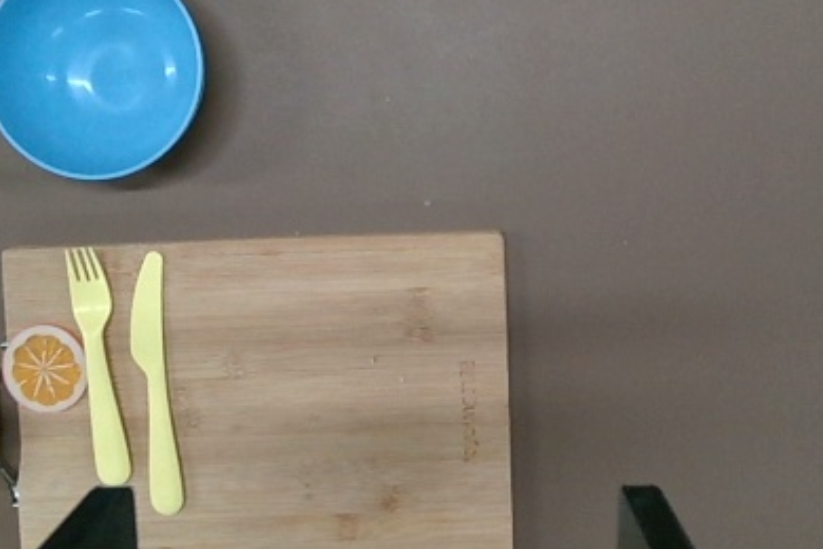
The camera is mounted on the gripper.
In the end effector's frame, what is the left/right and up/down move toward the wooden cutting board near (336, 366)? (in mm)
Left: 52 mm and down: 82 mm
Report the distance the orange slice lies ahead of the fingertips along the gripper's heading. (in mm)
362 mm
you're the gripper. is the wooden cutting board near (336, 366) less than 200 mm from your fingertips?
No
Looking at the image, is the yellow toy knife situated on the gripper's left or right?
Left
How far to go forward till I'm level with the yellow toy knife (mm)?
364 mm
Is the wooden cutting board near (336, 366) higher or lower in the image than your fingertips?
Higher
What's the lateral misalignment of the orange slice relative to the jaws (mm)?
Left: 245 mm
